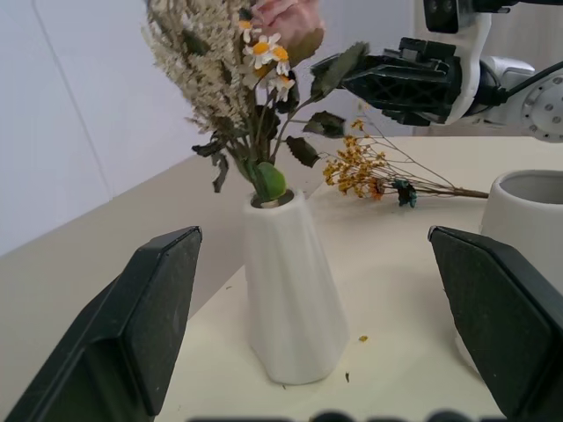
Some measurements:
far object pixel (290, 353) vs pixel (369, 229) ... pixel (369, 229)
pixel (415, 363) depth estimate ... 25.1 cm
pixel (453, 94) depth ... 27.4 cm
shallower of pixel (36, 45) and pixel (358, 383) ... pixel (358, 383)
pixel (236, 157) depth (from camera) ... 21.2 cm
